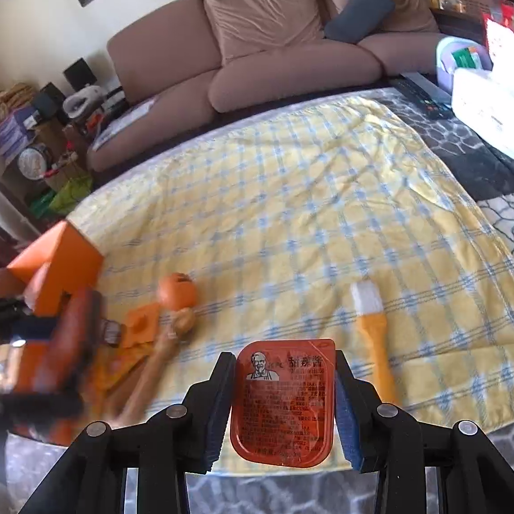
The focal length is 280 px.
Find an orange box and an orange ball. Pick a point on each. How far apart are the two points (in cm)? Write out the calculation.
Orange box: pixel (57, 263), depth: about 27.3 cm
Orange ball: pixel (178, 291), depth: about 25.2 cm
Gap across the image: about 19.4 cm
Depth gap = 27.3 - 25.2 = 2.1 cm
Straight-line distance = sqrt(gap across the image^2 + depth gap^2) = sqrt(19.4^2 + 2.1^2) = 19.5 cm
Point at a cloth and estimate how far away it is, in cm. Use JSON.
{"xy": [310, 204], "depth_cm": 30.1}
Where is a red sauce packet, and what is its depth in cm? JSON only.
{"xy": [283, 402], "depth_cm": 10.0}
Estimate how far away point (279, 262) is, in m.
0.270
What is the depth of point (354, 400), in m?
0.083
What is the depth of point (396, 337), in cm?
20.0
